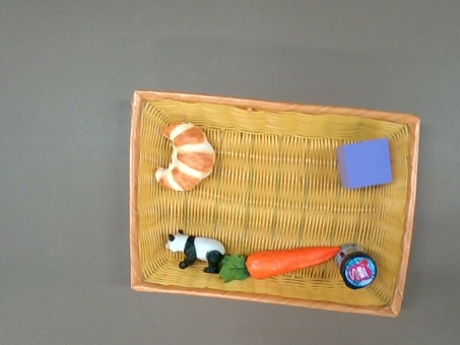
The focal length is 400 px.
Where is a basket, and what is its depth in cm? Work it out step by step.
Pixel: (272, 194)
Edge pixels: (130, 190), (412, 215)
Apparent size = sqrt((412 - 130)**2 + (215 - 190)**2) = 283 px
Actual size ~ 39.9 cm
Distance from the camera = focal length * actual size / apparent size = 400 * 39.9 / 283 = 56.4 cm
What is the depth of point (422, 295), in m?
0.625
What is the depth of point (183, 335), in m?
0.647
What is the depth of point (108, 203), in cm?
62.3
